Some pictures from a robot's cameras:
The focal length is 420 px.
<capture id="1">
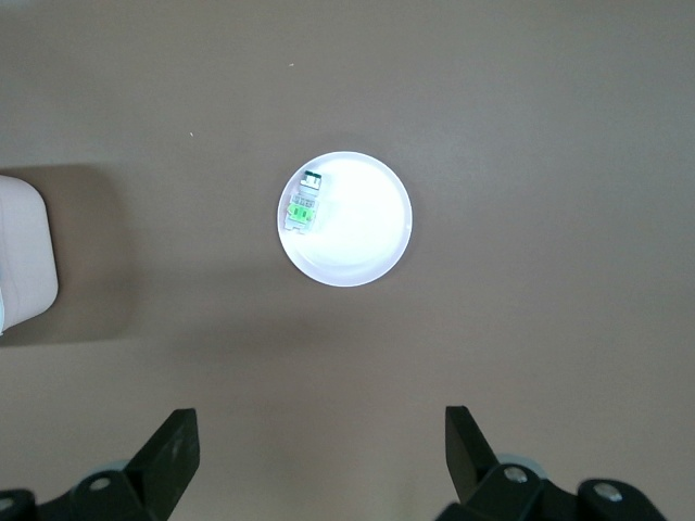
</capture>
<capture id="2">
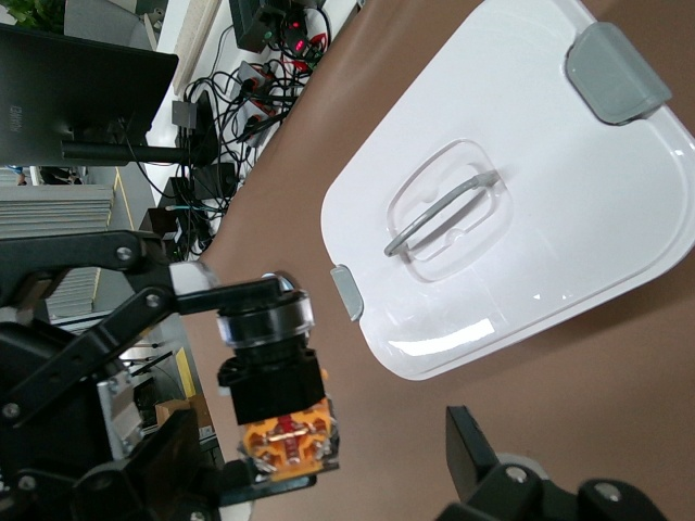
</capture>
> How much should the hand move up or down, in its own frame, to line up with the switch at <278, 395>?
1.1 centimetres up.
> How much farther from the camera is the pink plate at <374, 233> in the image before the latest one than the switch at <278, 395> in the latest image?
43.5 centimetres.
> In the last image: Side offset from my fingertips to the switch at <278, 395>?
1.6 centimetres to the left.
